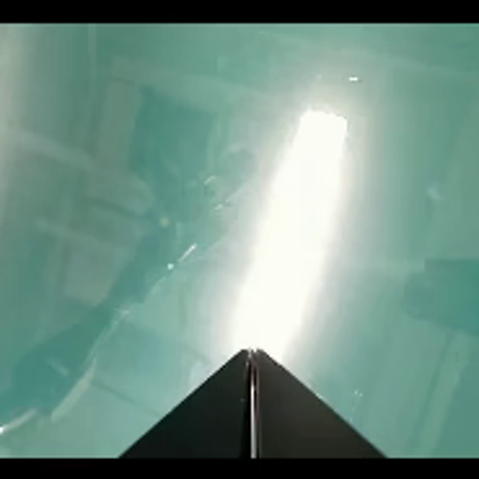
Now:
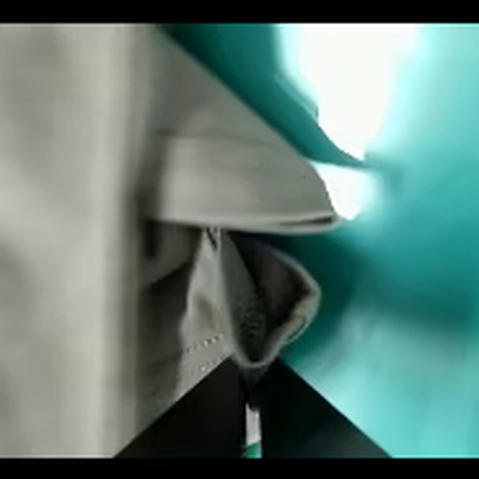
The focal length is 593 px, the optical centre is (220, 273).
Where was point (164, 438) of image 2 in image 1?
on the gripper
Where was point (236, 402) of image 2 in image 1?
on the gripper
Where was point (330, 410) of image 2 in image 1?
on the gripper
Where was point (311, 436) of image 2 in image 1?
on the gripper
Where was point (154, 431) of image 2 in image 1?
on the gripper
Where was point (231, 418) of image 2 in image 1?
on the gripper
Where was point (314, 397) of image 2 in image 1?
on the gripper
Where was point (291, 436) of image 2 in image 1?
on the gripper
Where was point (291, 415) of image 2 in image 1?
on the gripper
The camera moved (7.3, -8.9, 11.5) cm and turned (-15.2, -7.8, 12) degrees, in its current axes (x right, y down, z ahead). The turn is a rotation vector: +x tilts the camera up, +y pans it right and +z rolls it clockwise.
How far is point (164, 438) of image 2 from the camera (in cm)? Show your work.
Match in image 1: it moves with the camera, so can't triangulate
Estimated depth ~ 11.1 cm
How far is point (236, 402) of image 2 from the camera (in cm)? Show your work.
Match in image 1: it moves with the camera, so can't triangulate
Estimated depth ~ 13.1 cm
